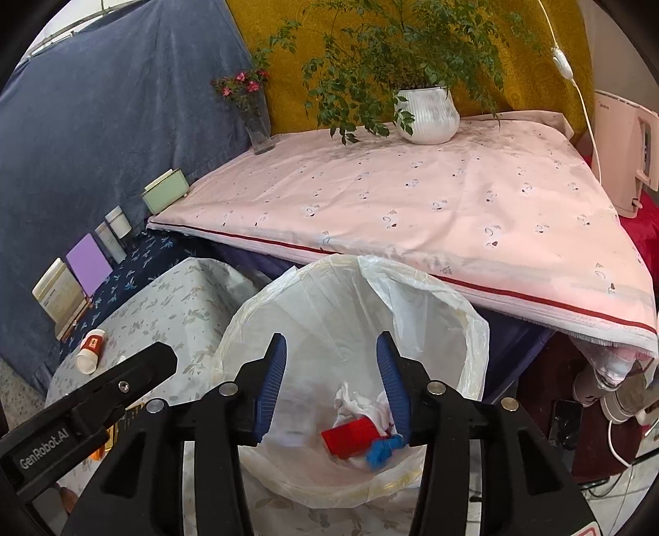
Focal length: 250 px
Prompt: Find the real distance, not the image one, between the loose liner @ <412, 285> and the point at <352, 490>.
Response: 7.2 in

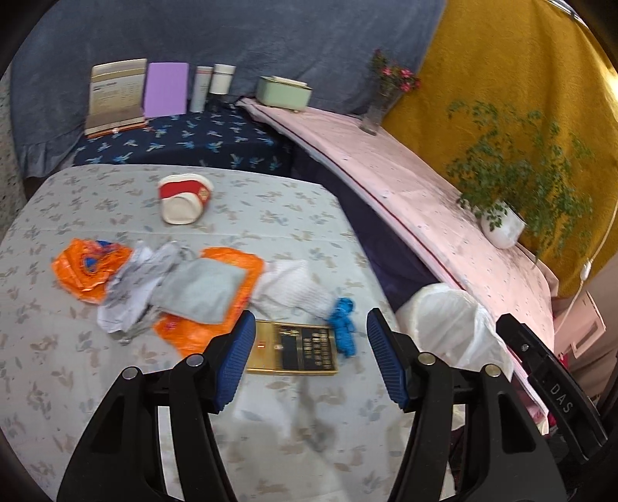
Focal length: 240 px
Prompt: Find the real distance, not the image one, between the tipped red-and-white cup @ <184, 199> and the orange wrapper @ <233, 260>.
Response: 4.5 in

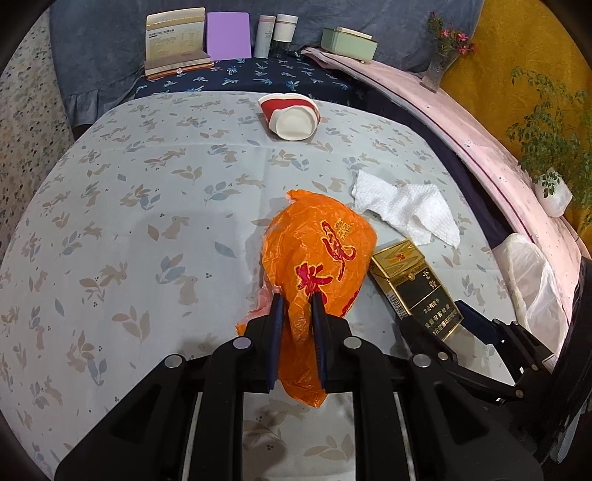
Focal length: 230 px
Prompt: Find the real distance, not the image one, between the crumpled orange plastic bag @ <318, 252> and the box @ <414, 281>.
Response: 3.7 in

